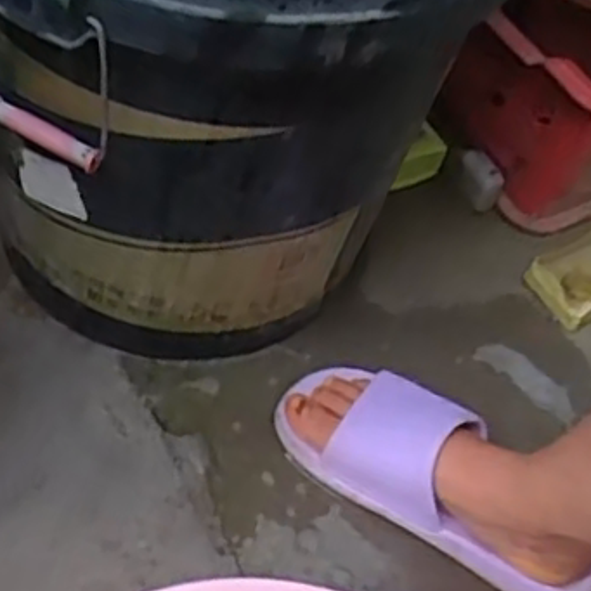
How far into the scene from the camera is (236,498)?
28.43 inches

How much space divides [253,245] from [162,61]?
191mm

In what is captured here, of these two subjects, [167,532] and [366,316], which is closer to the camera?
[167,532]

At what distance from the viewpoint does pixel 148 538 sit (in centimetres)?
68.3

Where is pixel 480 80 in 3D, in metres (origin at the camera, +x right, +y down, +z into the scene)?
(0.168, -0.200, 0.918)

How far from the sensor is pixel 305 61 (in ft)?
1.626

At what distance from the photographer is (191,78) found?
0.506 meters

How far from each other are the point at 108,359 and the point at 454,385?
288 mm

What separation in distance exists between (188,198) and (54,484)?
0.816 feet

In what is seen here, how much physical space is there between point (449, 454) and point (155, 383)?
0.227 meters

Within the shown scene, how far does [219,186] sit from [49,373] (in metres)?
0.252

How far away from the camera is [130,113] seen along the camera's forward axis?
54.5 centimetres

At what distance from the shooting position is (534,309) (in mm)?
898

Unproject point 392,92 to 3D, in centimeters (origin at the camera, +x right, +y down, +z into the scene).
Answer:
(5.4, -11.7, 56.6)

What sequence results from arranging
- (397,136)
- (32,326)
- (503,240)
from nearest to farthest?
(397,136) → (32,326) → (503,240)

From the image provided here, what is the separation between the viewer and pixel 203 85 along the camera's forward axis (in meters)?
0.512

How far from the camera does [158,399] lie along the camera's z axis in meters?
0.750

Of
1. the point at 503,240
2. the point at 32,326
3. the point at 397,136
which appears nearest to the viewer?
the point at 397,136

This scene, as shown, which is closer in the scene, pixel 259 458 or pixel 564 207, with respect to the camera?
pixel 259 458

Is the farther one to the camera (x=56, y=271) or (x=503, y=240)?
(x=503, y=240)

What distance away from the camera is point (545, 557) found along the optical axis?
0.691 m

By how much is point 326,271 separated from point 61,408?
23.0 cm

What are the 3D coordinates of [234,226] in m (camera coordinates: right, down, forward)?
(-0.041, -0.046, 0.636)
